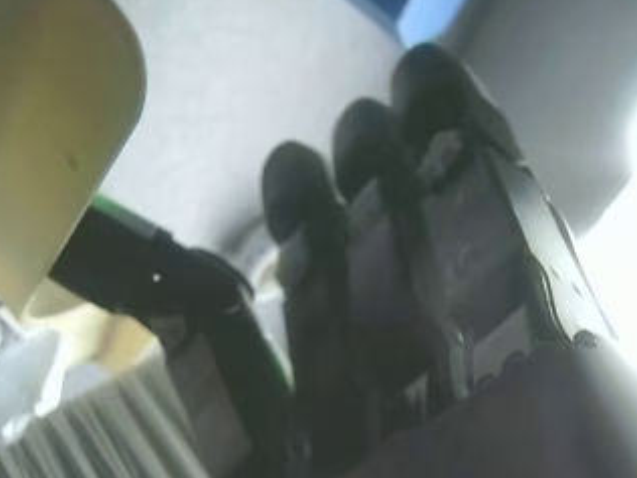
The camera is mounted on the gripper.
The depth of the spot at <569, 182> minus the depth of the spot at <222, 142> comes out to 8 centimeters.
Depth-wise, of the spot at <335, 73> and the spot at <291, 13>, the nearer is the spot at <291, 13>.
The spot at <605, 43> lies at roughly 28 centimeters from the camera.
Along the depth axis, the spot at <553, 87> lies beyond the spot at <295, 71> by 7 centimeters.
